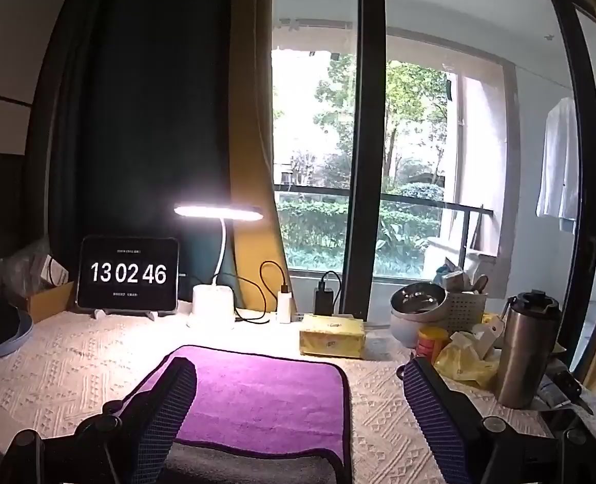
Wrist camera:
<question>Where along the depth axis is point (152, 60), counting from the camera? Tell me briefly.</question>
<answer>I'd estimate 63.6 cm.</answer>
<question>Which sits in front relative to the camera, the steel tumbler near (526, 348) or point (520, 57)? Tell me briefly.</question>
<answer>It's the steel tumbler near (526, 348).</answer>
<question>Any idea how far the steel tumbler near (526, 348) is from point (520, 57)? Tell me briefly.</question>
<answer>It comes to 276.0 cm.</answer>
<question>What's the depth to point (97, 166)? Tell me briefly.</question>
<answer>69.0 cm from the camera.</answer>
<question>how far away is point (254, 462) from point (97, 166)
Tell me briefly.</question>
<answer>Looks like 77.0 cm.</answer>
<question>Tell me which of point (438, 257) and point (254, 462) is more distant from the lens. Tell me briefly.</question>
<answer>Point (438, 257) is the farther one.</answer>
